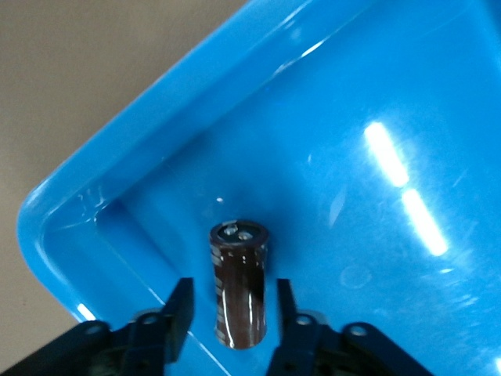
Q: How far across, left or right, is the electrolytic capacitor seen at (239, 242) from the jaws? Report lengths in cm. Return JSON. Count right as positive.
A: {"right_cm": 0.4}
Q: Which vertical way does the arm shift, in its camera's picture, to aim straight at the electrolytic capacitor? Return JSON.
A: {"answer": "up"}
